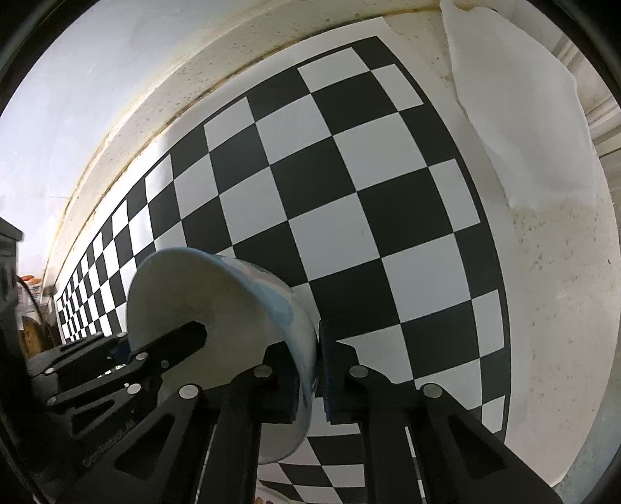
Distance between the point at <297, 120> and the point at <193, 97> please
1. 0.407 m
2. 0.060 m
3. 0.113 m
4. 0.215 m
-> 3
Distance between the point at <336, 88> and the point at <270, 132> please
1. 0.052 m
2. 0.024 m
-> 1
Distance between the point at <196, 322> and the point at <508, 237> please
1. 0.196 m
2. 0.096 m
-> 1
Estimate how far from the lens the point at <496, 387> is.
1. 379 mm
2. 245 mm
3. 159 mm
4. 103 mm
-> 4
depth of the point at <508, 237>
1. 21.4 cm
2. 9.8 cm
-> 2
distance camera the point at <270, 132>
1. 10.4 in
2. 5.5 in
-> 2
